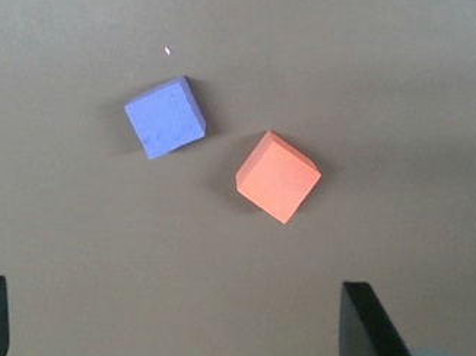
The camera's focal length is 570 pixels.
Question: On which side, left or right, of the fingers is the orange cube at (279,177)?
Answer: Right.

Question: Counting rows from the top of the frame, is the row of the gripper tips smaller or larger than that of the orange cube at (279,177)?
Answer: Larger.

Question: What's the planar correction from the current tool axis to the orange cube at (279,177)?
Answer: 7.9 cm to the right / 5.3 cm down.

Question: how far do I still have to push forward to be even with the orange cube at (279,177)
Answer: 39.9 cm.

